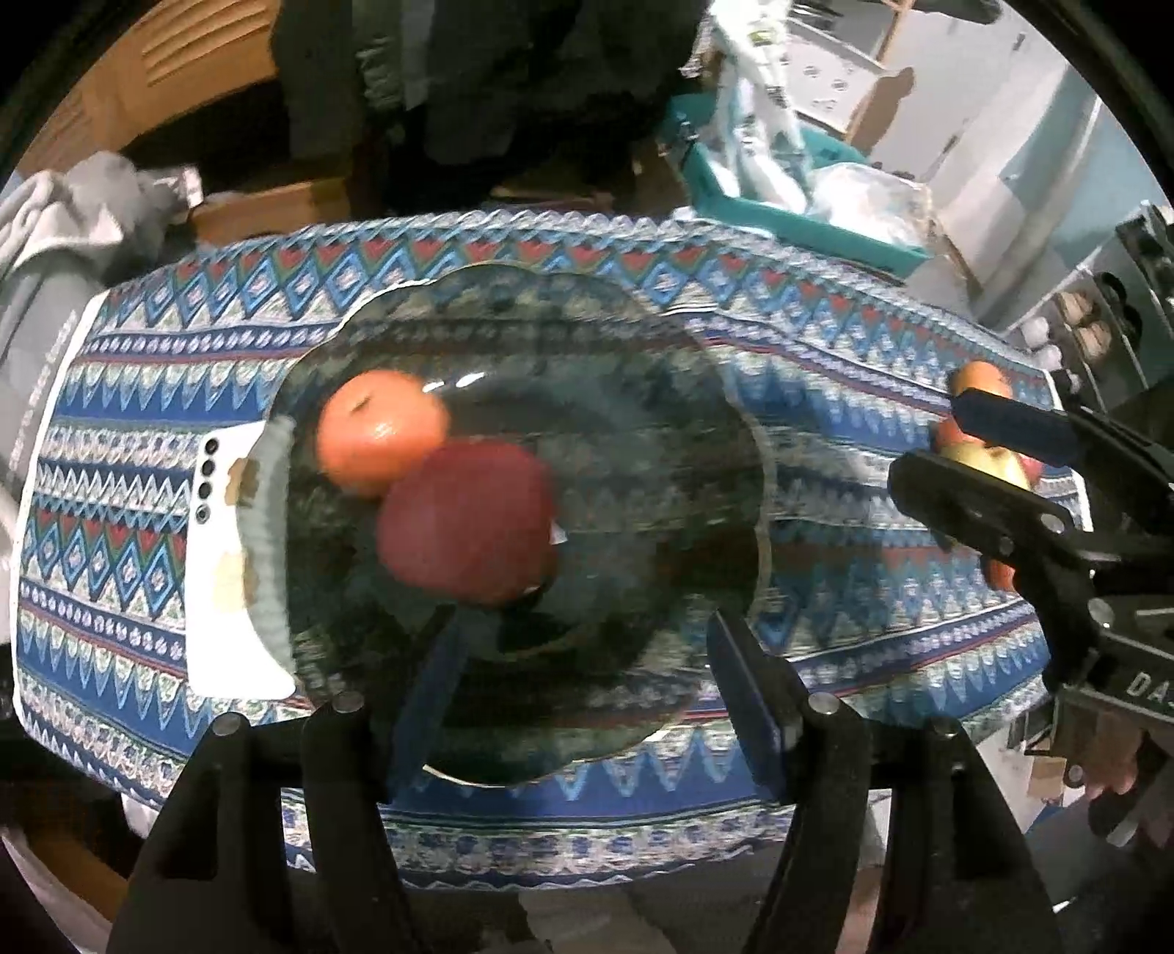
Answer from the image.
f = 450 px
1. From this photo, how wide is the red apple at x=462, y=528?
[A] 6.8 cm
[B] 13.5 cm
A
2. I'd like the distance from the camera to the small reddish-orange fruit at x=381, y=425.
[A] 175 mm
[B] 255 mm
A
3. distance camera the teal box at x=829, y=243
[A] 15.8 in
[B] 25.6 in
A
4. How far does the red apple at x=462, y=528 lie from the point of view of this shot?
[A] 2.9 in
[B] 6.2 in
B
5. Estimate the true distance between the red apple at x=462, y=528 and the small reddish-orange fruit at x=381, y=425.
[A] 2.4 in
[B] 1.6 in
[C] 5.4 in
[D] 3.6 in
A
